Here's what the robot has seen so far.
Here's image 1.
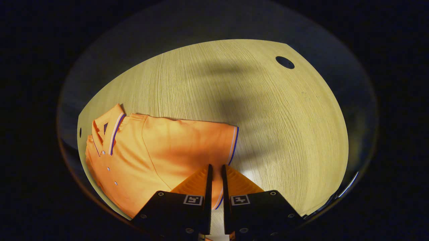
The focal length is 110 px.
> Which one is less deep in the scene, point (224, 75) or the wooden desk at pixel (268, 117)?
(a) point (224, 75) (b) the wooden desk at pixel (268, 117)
b
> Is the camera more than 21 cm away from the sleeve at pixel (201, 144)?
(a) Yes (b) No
b
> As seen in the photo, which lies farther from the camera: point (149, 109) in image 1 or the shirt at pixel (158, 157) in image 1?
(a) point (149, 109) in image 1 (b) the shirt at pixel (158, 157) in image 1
a
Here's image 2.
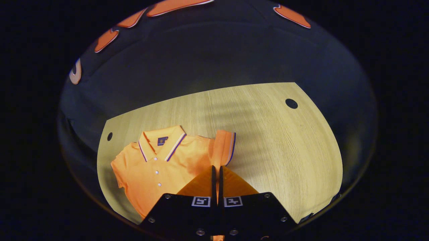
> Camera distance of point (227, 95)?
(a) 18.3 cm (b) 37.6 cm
b
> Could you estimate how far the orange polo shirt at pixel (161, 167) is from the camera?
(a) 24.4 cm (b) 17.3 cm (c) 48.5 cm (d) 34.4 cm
a
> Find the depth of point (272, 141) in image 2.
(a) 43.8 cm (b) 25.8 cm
b
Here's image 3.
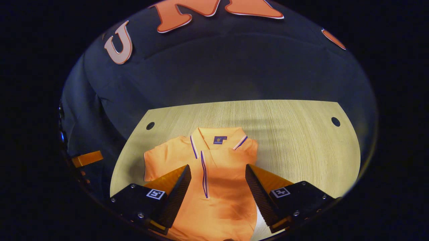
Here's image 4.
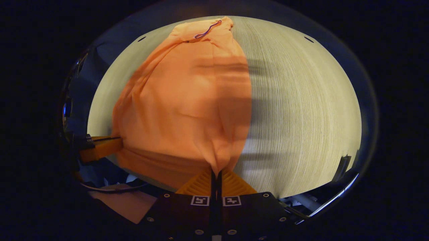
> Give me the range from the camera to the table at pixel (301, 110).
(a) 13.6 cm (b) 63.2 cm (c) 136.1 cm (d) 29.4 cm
a
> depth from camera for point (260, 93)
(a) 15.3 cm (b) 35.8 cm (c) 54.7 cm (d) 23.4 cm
a
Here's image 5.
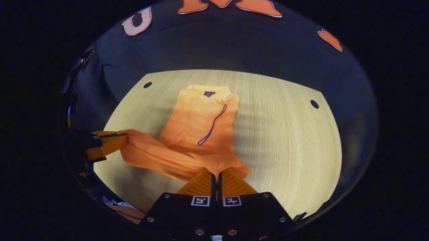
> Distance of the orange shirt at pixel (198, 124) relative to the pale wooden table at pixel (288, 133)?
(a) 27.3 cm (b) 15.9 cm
a
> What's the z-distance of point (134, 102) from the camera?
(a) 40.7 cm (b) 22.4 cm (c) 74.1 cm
a
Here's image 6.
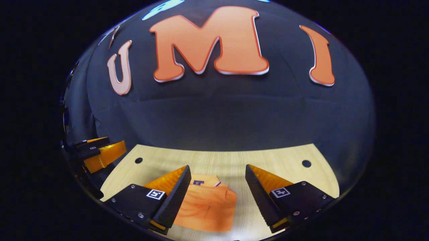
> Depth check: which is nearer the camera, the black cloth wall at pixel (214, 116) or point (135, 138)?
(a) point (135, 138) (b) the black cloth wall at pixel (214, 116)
b
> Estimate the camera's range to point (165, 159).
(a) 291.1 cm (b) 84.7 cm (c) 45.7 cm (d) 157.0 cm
c
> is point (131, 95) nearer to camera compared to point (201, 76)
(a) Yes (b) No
b
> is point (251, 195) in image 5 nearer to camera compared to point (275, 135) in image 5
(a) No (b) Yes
b
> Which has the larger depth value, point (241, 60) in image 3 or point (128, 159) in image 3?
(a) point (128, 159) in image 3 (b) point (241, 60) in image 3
a
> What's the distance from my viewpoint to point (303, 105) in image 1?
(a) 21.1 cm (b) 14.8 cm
b
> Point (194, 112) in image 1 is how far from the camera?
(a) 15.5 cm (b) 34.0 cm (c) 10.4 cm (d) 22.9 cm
a
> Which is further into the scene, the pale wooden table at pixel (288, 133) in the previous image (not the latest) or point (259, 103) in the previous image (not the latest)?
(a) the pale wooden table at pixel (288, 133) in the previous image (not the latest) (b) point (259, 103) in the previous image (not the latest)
b
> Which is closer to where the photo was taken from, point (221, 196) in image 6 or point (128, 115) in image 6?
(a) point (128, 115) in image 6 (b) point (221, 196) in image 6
b
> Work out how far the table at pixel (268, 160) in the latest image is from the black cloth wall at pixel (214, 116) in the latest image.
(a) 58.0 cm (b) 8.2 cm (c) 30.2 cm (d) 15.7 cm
c
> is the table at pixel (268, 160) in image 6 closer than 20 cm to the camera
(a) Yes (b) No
b
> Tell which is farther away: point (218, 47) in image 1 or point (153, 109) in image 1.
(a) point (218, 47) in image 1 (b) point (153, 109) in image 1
a
